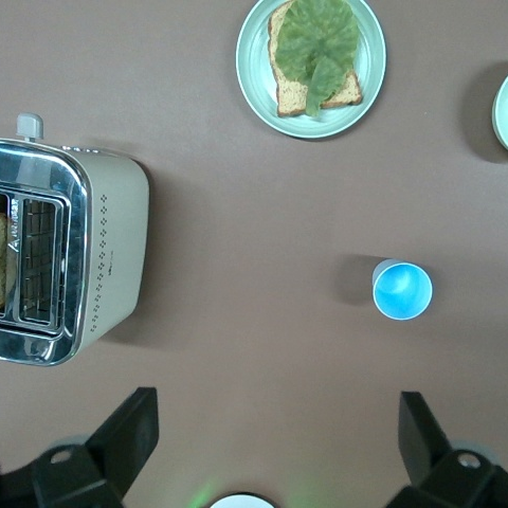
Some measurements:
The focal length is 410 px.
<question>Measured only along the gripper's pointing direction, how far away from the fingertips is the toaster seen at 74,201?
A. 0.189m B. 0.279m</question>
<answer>B</answer>
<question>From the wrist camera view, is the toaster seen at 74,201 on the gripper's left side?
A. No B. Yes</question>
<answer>B</answer>
